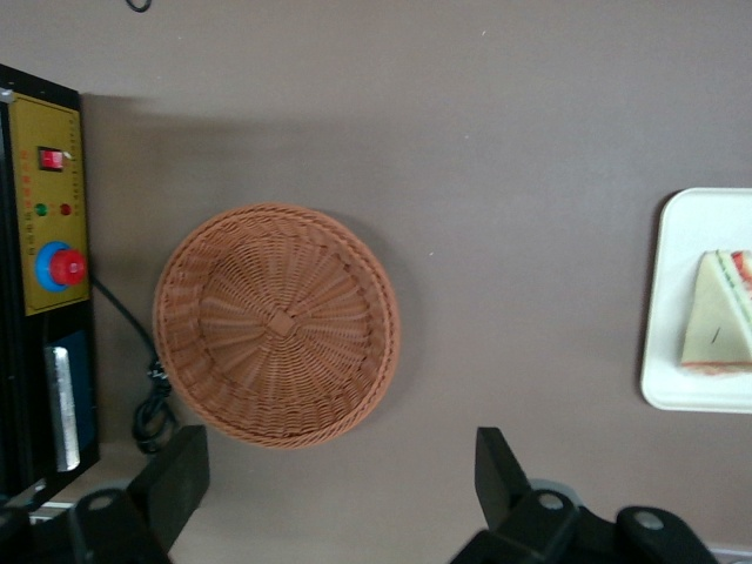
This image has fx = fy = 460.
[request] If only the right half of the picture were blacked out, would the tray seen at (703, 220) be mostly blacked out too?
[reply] yes
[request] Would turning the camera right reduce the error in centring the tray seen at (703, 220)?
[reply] yes
